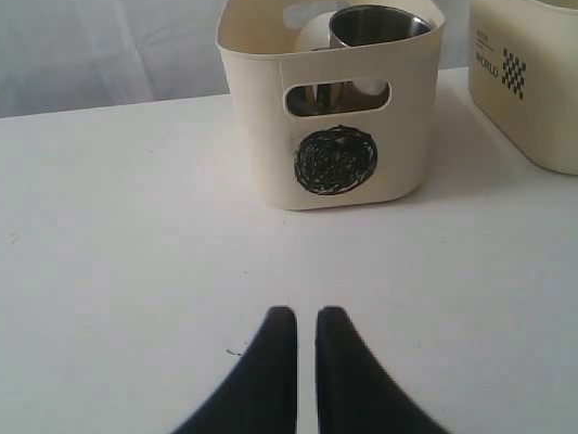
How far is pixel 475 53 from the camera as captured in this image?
1.799 feet

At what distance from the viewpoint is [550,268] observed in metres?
0.387

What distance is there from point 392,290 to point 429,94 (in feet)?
0.491

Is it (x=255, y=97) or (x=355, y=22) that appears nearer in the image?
(x=255, y=97)

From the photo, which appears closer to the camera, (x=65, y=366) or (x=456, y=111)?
(x=65, y=366)

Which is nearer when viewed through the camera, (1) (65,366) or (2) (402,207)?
(1) (65,366)

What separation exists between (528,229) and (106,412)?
332 millimetres

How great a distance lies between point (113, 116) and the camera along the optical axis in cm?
69.3

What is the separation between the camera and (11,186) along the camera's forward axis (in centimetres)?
57.3

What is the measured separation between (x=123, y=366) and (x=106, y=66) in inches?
20.31

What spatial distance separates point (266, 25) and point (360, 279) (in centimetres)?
32.9

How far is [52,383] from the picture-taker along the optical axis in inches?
14.01

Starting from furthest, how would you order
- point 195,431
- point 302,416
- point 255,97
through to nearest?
point 255,97 → point 302,416 → point 195,431

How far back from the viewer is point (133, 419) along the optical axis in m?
0.328

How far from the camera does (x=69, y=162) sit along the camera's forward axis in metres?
0.602

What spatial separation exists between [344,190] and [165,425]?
0.226 m

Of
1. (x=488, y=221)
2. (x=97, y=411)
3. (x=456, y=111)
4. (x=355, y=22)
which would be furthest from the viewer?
(x=456, y=111)

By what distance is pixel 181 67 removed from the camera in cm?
75.0

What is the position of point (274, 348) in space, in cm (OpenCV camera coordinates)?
(-0.3, 2.4, 9.7)

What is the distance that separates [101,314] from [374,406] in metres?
0.363

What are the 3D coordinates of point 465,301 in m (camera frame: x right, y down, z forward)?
(0.122, 0.058, 0.371)

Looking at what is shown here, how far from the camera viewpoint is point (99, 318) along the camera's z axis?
0.398m

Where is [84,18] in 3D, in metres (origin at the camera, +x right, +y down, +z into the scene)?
(-0.271, -0.263, 0.712)
